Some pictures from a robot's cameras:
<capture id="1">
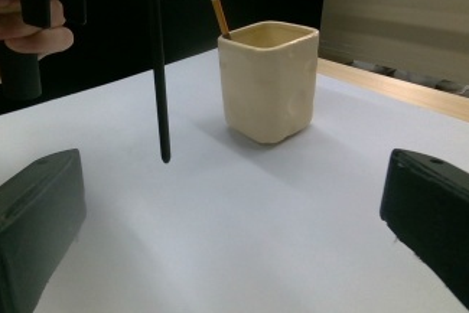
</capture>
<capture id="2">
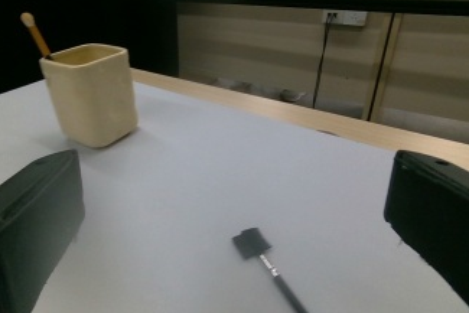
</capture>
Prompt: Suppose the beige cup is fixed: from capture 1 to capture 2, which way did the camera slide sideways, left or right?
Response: right

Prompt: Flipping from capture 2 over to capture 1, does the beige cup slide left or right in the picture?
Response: right

